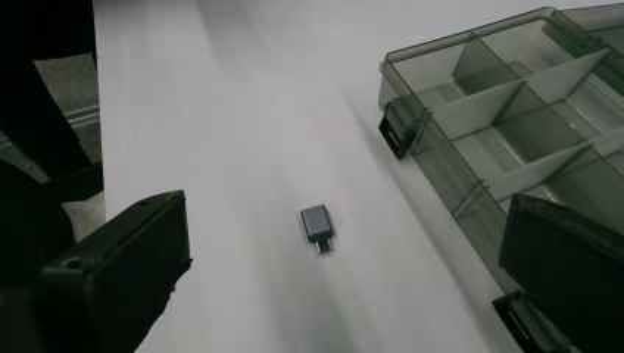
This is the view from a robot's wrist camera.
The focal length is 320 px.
Q1. Could you estimate how far the spot at pixel (209, 253) is from the camera?
A1. 0.180 meters

Q2. please estimate depth for the spot at pixel (456, 216)
A2. 0.179 meters

Q3. what is distance between the spot at pixel (418, 108) and the open compartment box near (515, 125)
A3. 0.072 meters

Q4. Distance of the spot at pixel (215, 165) from the lens?
A4. 0.209 meters

Q5. For this image, determine the depth of the spot at pixel (217, 25).
A5. 0.283 meters

Q6. Any idea how far the spot at pixel (215, 165) is from the small grey USB adapter near (317, 227)?
A6. 0.081 meters

Q7. From the camera, how far is the small grey USB adapter near (317, 227)?
A7. 0.177 meters

Q8. Is the open compartment box near (515, 125) nearer the camera than the spot at pixel (137, 274), or is it the reverse?
A8. the spot at pixel (137, 274)

